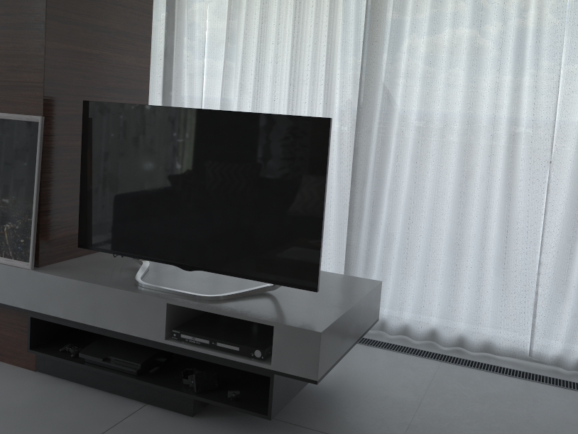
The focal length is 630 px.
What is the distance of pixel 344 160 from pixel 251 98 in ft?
2.52

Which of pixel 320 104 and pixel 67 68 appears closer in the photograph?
pixel 67 68

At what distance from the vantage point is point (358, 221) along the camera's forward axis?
12.7 feet

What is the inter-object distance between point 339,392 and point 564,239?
1.48 metres

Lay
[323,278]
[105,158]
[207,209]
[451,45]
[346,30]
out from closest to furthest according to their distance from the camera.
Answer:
1. [207,209]
2. [105,158]
3. [323,278]
4. [451,45]
5. [346,30]

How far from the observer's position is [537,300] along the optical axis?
349cm

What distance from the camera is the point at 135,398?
2794 mm

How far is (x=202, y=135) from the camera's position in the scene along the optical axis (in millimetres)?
2675

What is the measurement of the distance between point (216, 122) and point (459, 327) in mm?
1972

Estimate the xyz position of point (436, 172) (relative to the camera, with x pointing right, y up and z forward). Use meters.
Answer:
(0.85, 0.25, 3.61)

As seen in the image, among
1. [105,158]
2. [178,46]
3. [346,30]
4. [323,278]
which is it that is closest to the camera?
[105,158]

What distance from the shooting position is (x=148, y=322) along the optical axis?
2649 millimetres

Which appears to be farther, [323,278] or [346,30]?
[346,30]

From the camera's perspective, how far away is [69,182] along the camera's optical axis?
303 cm

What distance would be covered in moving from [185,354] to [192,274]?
0.50 meters

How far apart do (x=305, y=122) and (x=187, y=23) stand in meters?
2.04

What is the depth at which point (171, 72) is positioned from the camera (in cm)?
429

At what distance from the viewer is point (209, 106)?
4178 mm

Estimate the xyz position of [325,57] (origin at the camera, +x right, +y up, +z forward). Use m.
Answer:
(0.23, 0.99, 3.84)

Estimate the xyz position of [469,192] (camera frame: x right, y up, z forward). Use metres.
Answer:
(1.02, 0.14, 3.55)

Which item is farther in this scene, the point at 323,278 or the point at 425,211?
the point at 425,211

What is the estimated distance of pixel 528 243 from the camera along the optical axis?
3.47 metres

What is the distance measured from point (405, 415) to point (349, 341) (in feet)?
1.51
